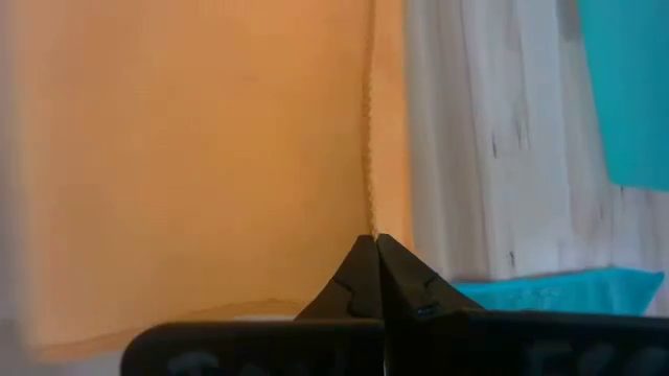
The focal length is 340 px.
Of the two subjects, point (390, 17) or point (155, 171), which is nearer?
point (155, 171)

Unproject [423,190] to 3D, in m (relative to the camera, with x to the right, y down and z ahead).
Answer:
(0.050, 0.000, 0.192)

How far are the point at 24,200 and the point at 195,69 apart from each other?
0.244 ft

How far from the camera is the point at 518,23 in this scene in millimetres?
230

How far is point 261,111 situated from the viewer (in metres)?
0.149

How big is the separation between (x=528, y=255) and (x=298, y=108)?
0.192 metres

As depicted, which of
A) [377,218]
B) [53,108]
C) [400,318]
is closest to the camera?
[400,318]

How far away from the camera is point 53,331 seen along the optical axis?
116mm

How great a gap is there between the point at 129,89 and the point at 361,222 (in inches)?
4.54

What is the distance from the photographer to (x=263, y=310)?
15.0cm

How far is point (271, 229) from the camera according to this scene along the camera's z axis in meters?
0.152

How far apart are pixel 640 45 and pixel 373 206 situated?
231 millimetres

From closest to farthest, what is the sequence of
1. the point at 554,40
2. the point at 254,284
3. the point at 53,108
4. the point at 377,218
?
the point at 53,108
the point at 254,284
the point at 377,218
the point at 554,40

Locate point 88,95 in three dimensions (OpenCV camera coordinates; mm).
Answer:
(-88, -34, 119)

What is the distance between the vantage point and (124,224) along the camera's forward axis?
0.126m

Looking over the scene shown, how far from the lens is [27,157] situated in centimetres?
11.3

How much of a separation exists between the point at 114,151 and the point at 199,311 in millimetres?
70

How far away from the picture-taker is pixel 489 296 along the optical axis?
213 mm

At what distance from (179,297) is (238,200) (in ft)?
0.148

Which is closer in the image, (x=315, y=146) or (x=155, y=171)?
(x=155, y=171)

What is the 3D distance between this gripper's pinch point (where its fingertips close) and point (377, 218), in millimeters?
69

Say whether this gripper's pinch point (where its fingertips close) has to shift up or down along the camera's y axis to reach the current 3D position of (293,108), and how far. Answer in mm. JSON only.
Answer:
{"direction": "up", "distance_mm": 56}

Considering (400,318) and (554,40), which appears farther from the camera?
(554,40)

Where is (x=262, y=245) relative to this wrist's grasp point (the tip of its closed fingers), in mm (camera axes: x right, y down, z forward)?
(-43, 6, 41)

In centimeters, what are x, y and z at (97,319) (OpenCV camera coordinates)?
(-8.7, 4.7, 12.2)

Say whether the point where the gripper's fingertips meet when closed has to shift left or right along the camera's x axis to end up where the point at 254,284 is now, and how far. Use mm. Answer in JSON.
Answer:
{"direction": "left", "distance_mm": 46}

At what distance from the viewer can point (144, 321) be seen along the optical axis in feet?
0.423
